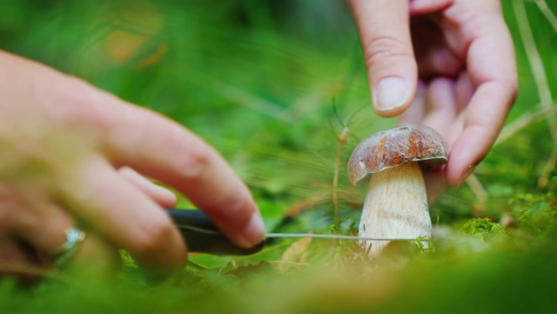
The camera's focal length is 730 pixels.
Compared to 6 centimeters, is the mushroom at (395, 182) wider? Return a boolean.

False

I need the actual distance from the silver ring at (68, 246) to the mushroom at (395, 182), not the on-screen one.

15.7 centimeters

Tell me the distance from the viewpoint to the knife at (224, 246).

27.8 centimeters

longest dimension the mushroom at (395, 182)

6.0 centimeters

Give the true size of the mushroom cap at (397, 151) along its longest axis.

4.3 centimeters

Which is the more faraway one, the silver ring at (68, 246) or the mushroom at (395, 182)?

The mushroom

For this image, determine the depth of the mushroom cap at (397, 151).

31.7 centimeters

